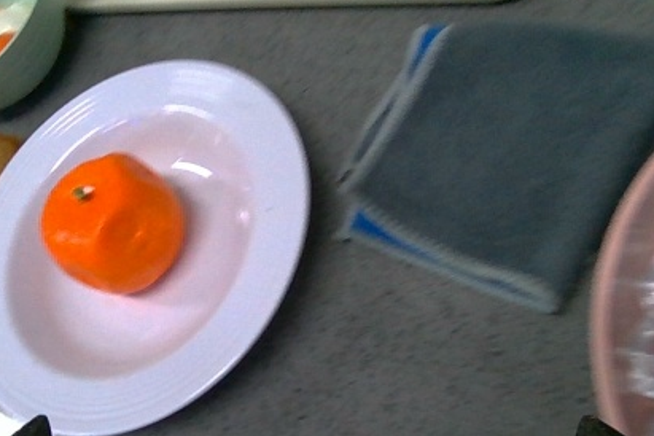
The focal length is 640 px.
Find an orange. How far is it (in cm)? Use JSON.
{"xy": [112, 223], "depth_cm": 32.1}
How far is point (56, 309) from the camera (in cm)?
36.5
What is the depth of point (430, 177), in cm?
30.4
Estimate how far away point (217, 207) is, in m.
0.361
